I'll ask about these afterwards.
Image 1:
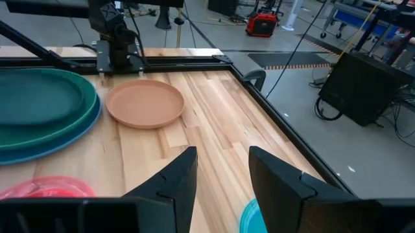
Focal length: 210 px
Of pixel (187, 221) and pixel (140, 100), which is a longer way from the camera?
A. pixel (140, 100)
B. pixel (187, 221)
A. pixel (140, 100)
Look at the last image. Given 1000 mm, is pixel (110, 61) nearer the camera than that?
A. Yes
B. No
A. Yes
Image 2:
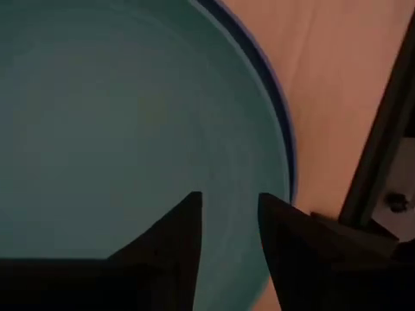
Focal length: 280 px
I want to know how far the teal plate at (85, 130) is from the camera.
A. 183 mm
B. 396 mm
A. 183 mm
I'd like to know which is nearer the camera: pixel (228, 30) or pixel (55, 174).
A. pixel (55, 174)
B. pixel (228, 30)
B. pixel (228, 30)
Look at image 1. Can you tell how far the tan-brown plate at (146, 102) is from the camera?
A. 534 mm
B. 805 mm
A. 534 mm
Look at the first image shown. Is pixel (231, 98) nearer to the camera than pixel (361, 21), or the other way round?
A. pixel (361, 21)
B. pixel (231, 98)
B. pixel (231, 98)
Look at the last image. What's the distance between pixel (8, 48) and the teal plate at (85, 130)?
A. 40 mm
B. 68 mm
B. 68 mm
